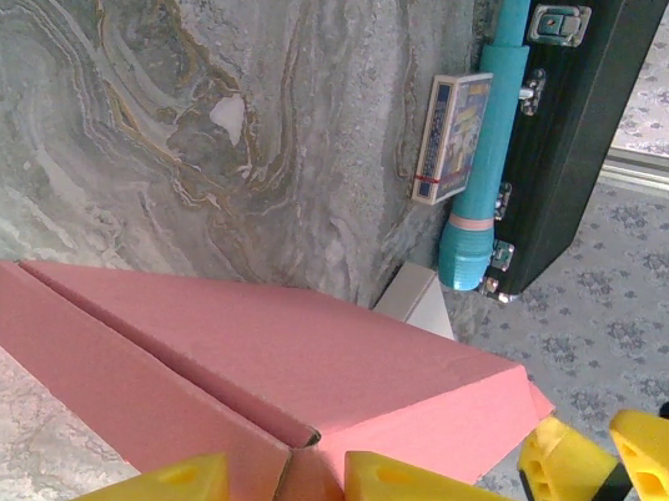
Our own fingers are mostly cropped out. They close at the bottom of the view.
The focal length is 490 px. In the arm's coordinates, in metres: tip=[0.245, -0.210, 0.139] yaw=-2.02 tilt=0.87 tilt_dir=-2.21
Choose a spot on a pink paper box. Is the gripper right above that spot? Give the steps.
Pink paper box: at (282, 357)
Where the gripper would land: (260, 461)
Error right in the image: about 0.039 m
Error up in the image: about -0.014 m, after correcting for the viewing angle (in raw pixels, the point is above the landing spot)
Image right, in the arm's axes = (cos(yaw), sin(yaw)) = (cos(-2.02), sin(-2.02)) = (-0.434, -0.901)
Image up, in the arm's axes = (-sin(yaw), cos(yaw)) = (0.901, -0.434)
Move = error right * image right + error up * image up = 0.039 * (-0.434, -0.901) + (-0.014) * (0.901, -0.434) = (-0.030, -0.029) m
New position = tip + move = (0.245, -0.210) + (-0.030, -0.029) = (0.215, -0.239) m
Length of the move = sqrt((-0.030)^2 + (-0.029)^2) = 0.042 m
Lined up (within 0.02 m)? 0.042 >= 0.02, so no
